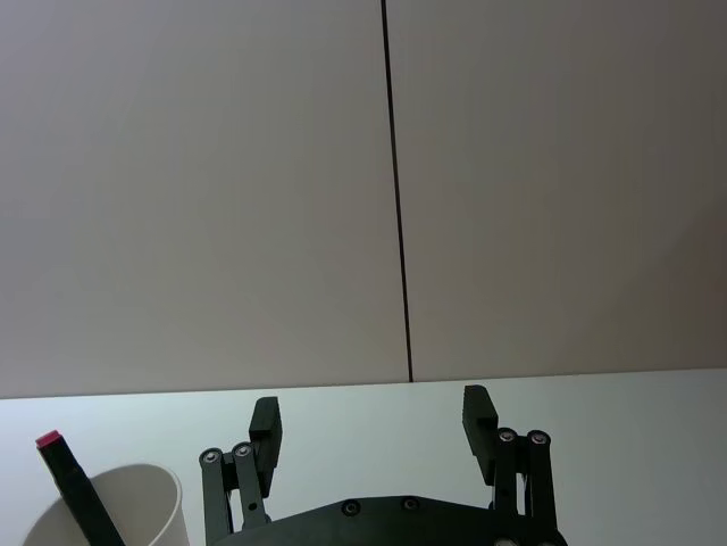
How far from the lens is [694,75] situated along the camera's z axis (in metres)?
0.387

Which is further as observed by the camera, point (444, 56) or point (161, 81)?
point (161, 81)

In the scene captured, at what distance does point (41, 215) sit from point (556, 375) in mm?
620

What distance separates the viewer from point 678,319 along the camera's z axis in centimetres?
48.4

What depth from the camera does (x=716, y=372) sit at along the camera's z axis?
501 mm

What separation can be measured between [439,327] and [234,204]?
266 millimetres

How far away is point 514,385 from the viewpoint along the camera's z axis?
52.3 cm

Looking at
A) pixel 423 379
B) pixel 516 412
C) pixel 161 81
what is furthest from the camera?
pixel 423 379

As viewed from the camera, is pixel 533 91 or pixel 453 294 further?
pixel 453 294

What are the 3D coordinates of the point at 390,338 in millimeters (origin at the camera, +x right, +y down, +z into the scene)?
(34, 77, 529)

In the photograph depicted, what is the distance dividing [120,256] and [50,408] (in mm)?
242

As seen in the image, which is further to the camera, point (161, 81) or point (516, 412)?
point (516, 412)

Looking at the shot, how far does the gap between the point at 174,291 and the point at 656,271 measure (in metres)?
0.534

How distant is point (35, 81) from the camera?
0.440 m

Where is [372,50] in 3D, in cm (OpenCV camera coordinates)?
(1.0, -20.4, 40.7)

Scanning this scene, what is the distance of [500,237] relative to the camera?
467 millimetres

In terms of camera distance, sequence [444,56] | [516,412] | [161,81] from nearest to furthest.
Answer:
1. [444,56]
2. [161,81]
3. [516,412]

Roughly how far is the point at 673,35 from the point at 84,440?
0.719 m

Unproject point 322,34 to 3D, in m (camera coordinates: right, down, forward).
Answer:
(-0.036, -0.217, 0.405)

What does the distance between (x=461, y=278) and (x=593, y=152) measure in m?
0.176

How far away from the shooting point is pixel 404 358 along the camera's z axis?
539 mm

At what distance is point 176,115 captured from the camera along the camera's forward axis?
17.50 inches

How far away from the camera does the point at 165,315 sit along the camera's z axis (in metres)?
0.543
